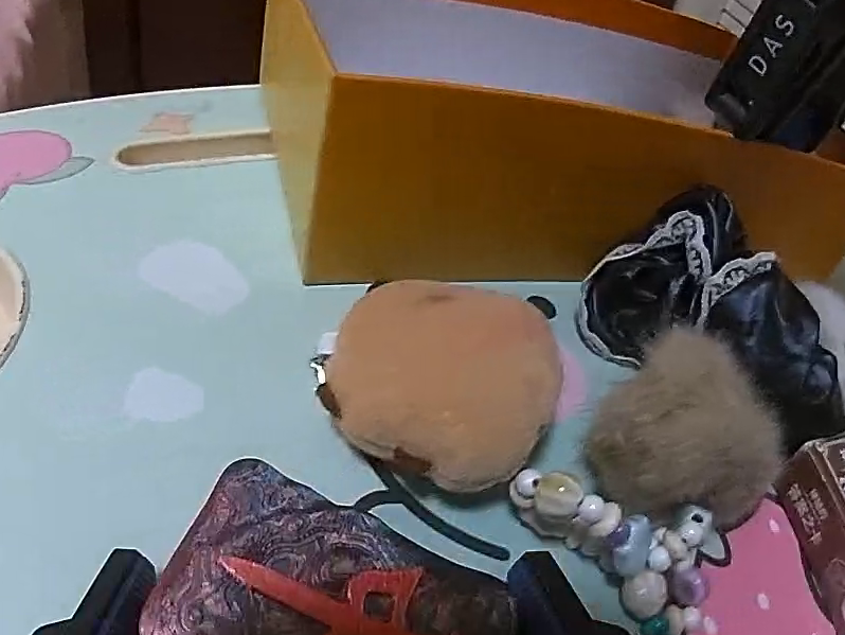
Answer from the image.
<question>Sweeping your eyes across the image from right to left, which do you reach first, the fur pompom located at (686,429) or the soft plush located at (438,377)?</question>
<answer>The fur pompom.</answer>
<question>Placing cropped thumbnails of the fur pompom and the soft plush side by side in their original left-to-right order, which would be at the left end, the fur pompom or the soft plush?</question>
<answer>The soft plush.</answer>
